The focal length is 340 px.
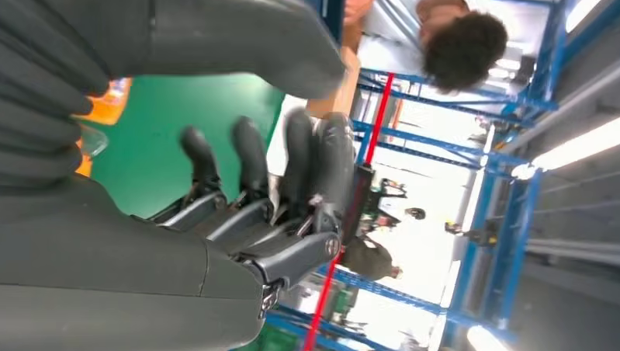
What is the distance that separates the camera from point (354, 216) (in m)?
1.834

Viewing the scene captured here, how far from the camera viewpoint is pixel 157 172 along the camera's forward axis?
51.4 cm

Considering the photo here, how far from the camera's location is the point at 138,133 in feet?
1.513

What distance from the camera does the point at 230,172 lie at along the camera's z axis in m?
0.727

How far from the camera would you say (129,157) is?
0.459 meters

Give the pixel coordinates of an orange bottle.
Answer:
(109, 99)
